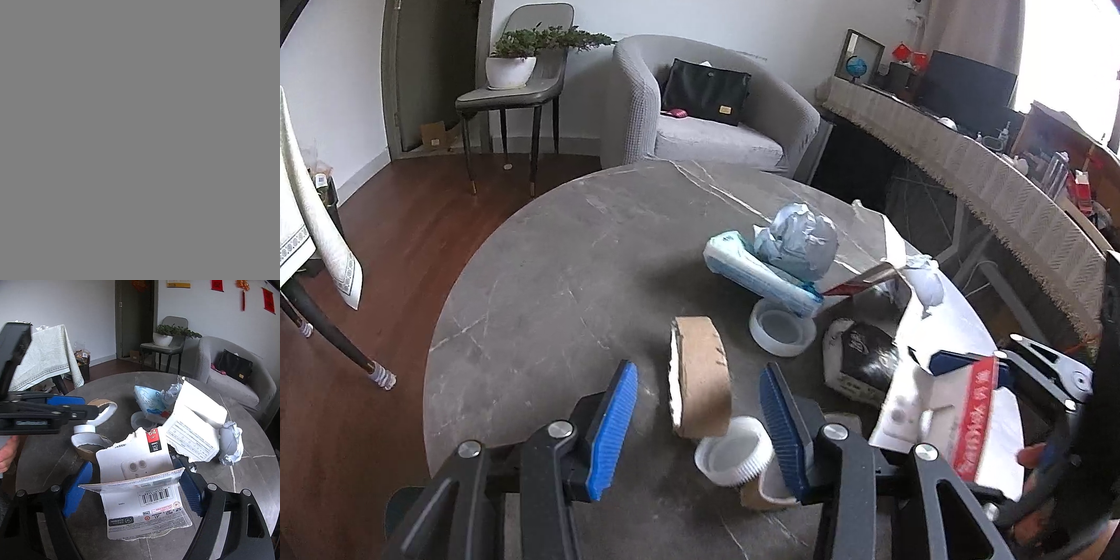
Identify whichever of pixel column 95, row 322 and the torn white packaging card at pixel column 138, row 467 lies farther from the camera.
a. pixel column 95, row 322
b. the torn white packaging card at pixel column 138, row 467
a

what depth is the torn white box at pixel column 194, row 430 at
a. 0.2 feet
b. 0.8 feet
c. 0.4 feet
c

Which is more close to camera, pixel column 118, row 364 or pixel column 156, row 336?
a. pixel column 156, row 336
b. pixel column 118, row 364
a

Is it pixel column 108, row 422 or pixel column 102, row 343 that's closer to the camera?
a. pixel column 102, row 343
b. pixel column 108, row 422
b

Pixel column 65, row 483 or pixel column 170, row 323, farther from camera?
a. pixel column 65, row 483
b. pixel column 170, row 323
b

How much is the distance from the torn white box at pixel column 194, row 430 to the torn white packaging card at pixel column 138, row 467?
0.2 feet

